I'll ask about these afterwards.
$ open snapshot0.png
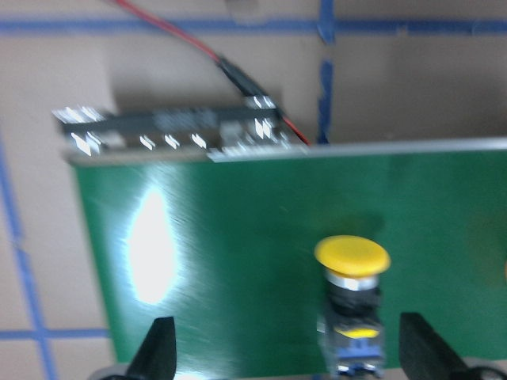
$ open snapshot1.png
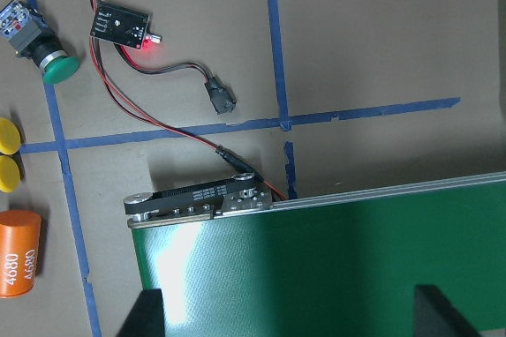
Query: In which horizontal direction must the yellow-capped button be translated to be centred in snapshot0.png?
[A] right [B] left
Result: [B] left
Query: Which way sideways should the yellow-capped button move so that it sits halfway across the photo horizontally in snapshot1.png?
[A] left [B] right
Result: [B] right
